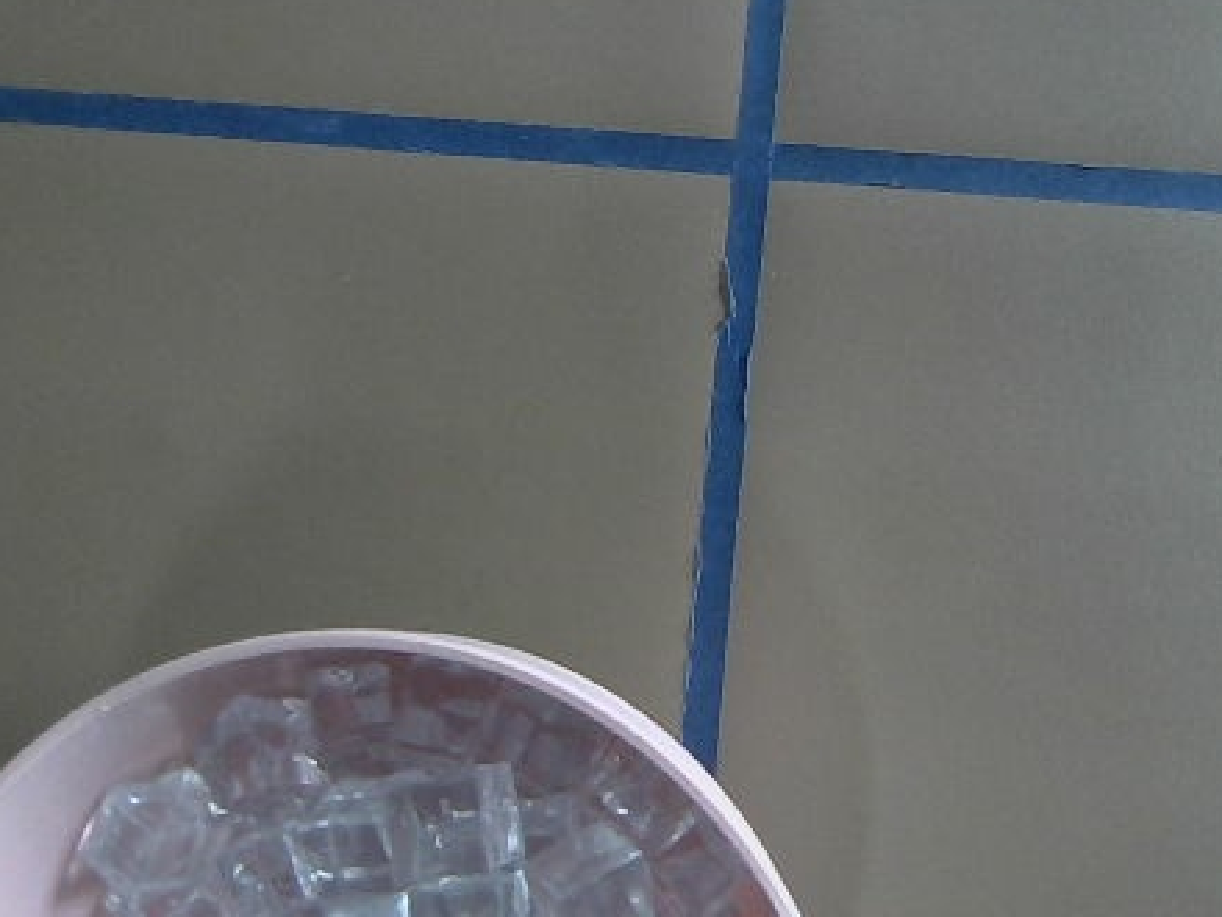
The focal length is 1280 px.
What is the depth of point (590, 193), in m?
0.351
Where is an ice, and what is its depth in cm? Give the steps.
Location: (595, 887)
Edges: (539, 909), (649, 881)
Apparent size = sqrt((649 - 539)**2 + (909 - 881)**2) = 114 px
True size ~ 2.6 cm
Distance from the camera = focal length * true size / apparent size = 1280 * 2.6 / 114 = 29.2 cm
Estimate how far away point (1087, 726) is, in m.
0.335
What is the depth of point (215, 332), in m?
0.357
